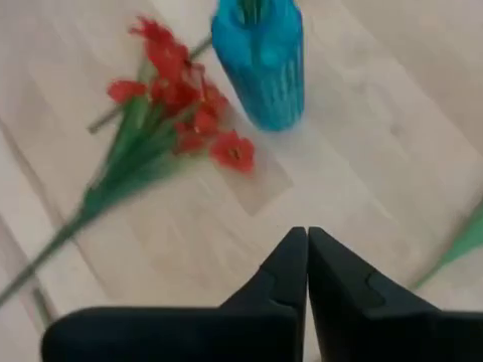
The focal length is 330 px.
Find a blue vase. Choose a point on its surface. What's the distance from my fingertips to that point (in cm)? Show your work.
Where the fingertips would meet: at (310, 238), depth ≈ 10.9 cm
Blue vase: at (258, 44), depth ≈ 17.5 cm
Ahead = object depth - fingertip depth = 17.5 - 10.9 = 6.6 cm
Right of the fingertips ≈ -2.2 cm
Down from the fingertips ≈ -9.3 cm
Straight-line distance = √(ahead² + right² + down²) = √(6.6² + (-2.2)² + (-9.3)²) = 11.6 cm
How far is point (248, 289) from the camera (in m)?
0.064
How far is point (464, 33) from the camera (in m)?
0.294
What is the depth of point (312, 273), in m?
0.089
